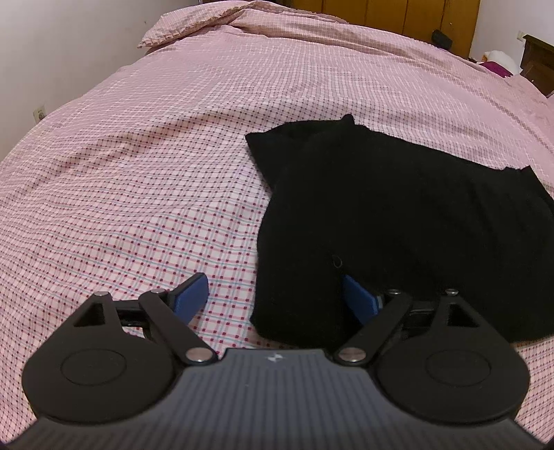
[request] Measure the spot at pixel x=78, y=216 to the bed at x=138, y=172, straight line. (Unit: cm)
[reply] The actual distance between the spot at pixel x=78, y=216 and the bed at x=138, y=172 is close to 7.4 cm.
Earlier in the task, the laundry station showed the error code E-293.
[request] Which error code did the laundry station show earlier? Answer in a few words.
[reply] Error code E-293
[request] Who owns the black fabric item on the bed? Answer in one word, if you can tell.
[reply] I can't tell who owns it from the photo.
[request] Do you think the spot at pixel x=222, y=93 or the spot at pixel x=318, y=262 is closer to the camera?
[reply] When the spot at pixel x=222, y=93 and the spot at pixel x=318, y=262 are compared by distance to the camera, the closer is the spot at pixel x=318, y=262.
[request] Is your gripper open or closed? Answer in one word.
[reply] Open
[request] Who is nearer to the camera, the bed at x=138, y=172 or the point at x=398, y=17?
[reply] In the comparison between the bed at x=138, y=172 and the point at x=398, y=17, the closer to the camera is the bed.
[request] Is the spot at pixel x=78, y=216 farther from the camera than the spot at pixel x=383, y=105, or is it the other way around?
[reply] Of the spot at pixel x=78, y=216 and the spot at pixel x=383, y=105, the one farther from the camera is the spot at pixel x=383, y=105.
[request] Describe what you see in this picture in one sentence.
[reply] A black piece of fabric lies on a bed with a pink-and-white checked cover, with my black, blue-tipped gripper in front of it.
